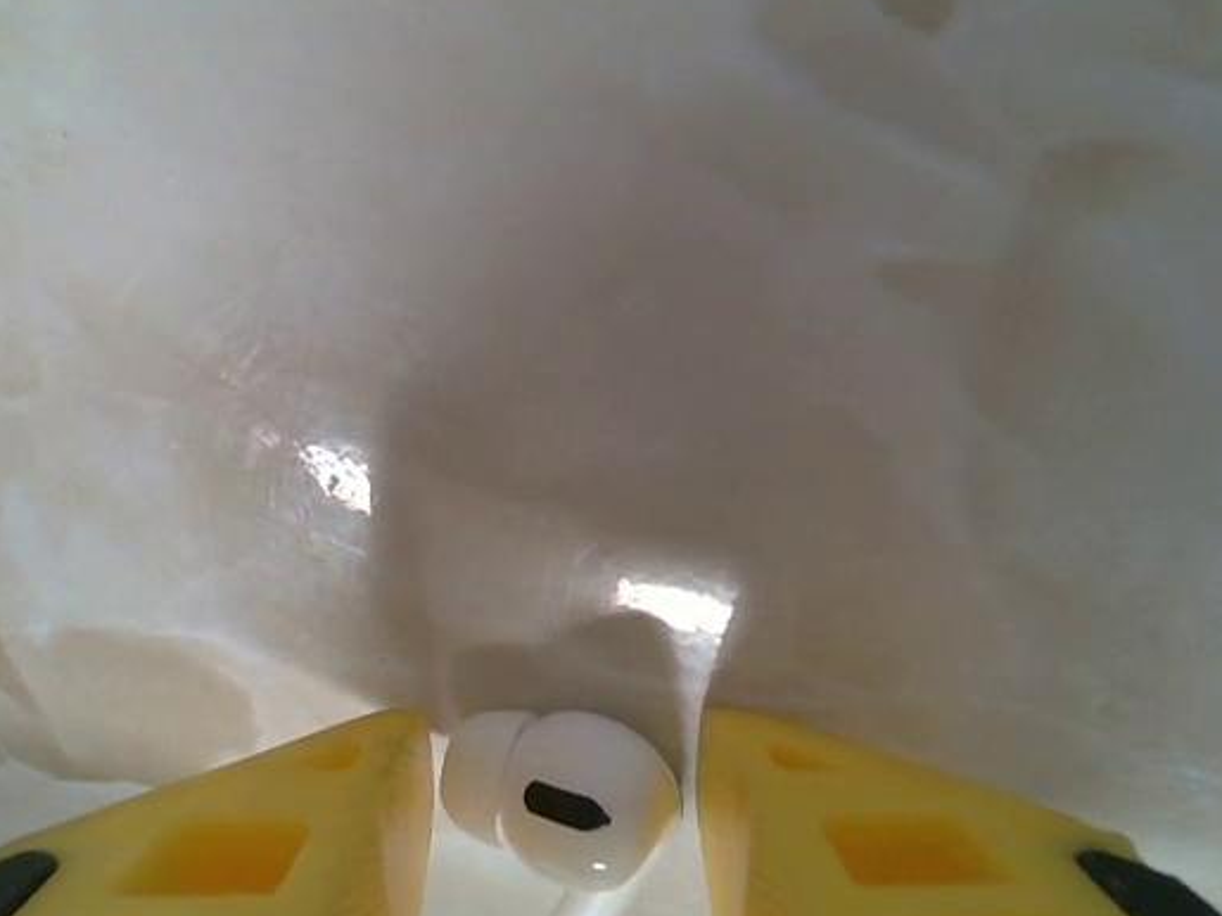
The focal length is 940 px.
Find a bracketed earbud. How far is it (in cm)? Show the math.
Pixel: (565, 791)
Edges: (512, 851), (649, 745)
Size in pixels = √((649 - 512)² + (851 - 745)²) = 173 px
Actual size ≈ 1.6 cm
Depth = focal length · actual size / size in pixels = 940 · 1.6 / 173 = 8.7 cm
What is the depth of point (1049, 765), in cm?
8.5
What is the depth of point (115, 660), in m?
0.103
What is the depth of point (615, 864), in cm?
8.5
